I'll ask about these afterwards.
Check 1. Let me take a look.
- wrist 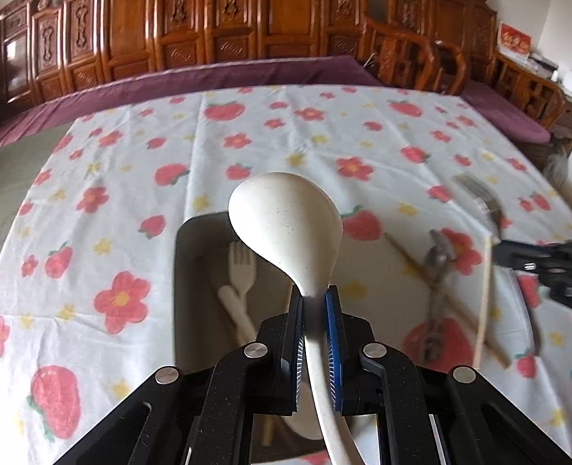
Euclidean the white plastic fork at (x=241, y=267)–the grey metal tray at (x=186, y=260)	5.4cm
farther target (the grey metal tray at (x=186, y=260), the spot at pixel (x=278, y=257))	The grey metal tray at (x=186, y=260)
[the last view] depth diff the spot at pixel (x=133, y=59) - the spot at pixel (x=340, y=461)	88.9cm
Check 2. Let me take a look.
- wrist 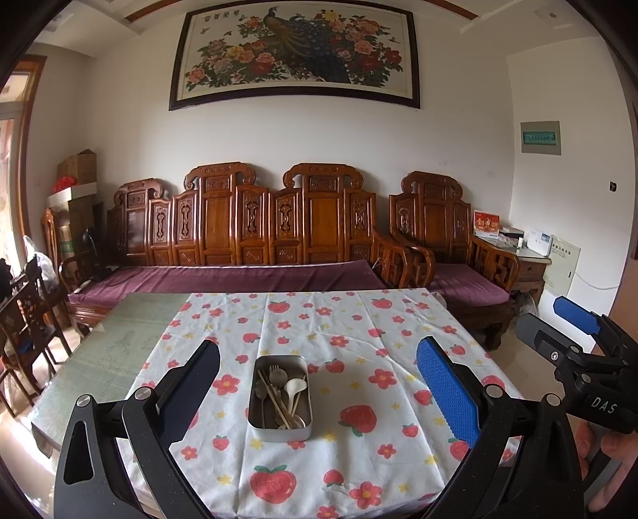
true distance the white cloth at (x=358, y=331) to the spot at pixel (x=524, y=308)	160.5cm
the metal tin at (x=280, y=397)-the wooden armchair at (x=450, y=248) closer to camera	The metal tin
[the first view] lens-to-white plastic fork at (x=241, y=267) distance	27.5cm
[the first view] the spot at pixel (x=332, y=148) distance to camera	42.7cm
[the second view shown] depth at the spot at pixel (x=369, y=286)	125.9cm
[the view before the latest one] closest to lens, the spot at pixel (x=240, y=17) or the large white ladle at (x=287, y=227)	The large white ladle at (x=287, y=227)
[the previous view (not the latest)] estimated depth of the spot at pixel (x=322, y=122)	48.0cm
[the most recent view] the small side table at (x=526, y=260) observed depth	123.4cm
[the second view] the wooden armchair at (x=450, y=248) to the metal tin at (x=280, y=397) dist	163.0cm
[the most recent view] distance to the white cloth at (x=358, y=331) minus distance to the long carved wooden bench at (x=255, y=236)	-82.2cm
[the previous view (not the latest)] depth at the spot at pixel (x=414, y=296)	26.7cm
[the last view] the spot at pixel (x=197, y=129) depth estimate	138.8cm
